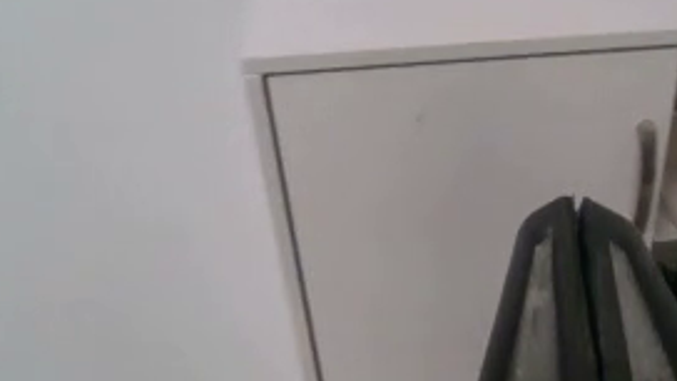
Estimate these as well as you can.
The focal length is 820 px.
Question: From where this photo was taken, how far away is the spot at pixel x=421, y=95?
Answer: That's 0.487 m.

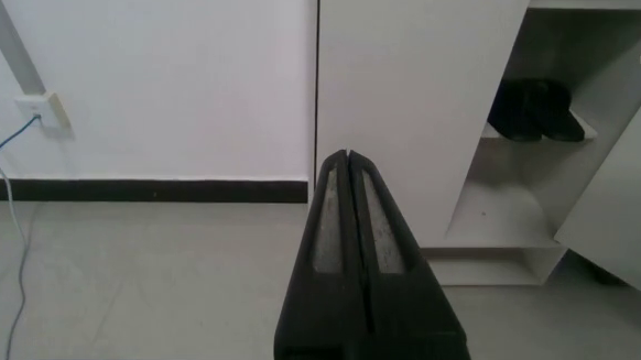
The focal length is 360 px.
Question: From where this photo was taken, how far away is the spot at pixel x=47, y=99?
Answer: That's 0.767 m.

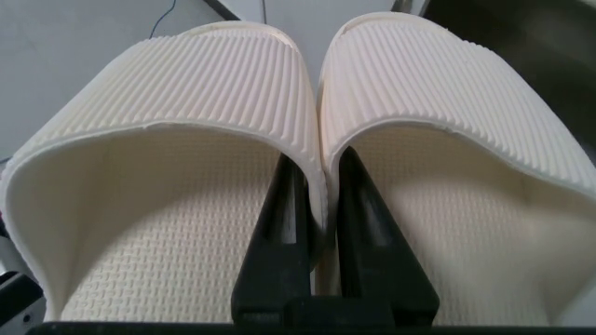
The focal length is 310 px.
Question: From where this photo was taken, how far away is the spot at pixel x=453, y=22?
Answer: That's 0.521 m.

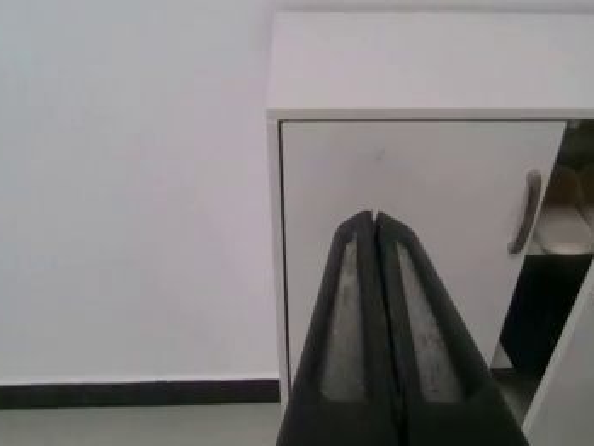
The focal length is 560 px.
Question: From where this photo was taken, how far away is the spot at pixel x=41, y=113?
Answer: That's 0.782 m.

